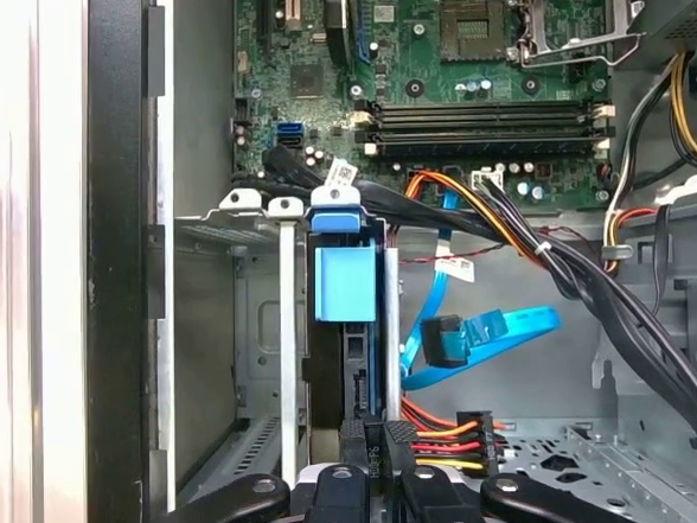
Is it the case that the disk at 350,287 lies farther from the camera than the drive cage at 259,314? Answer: no
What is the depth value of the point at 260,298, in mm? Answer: 323 millimetres
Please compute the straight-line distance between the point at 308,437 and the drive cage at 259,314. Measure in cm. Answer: 16.2 centimetres
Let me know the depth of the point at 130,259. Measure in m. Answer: 0.153 metres
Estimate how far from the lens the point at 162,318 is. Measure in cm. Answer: 15.9 centimetres
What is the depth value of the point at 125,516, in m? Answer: 0.151 metres
